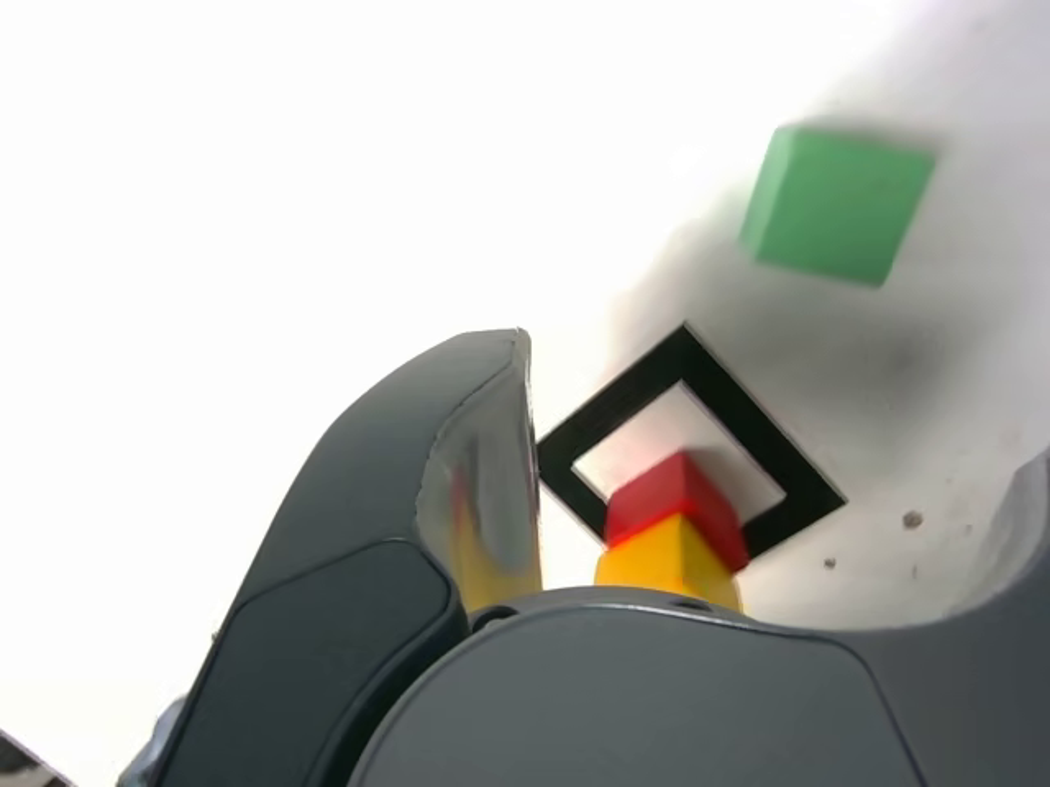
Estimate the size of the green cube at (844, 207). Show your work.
Physical size ~ 4.8 cm
Endpoints: (755, 188), (909, 221)
Apparent size = sqrt((909 - 755)**2 + (221 - 188)**2) = 157 px
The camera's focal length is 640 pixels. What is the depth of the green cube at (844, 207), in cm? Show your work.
Distance = focal length * physical size / apparent size = 640 * 4.8 / 157 = 19.6 cm
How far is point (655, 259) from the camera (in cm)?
24.4
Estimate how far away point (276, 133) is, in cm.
25.2
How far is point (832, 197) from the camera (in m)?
0.185
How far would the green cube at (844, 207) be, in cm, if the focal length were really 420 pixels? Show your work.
Distance = focal length * physical size / apparent size = 420 * 4.8 / 157 = 12.8 cm
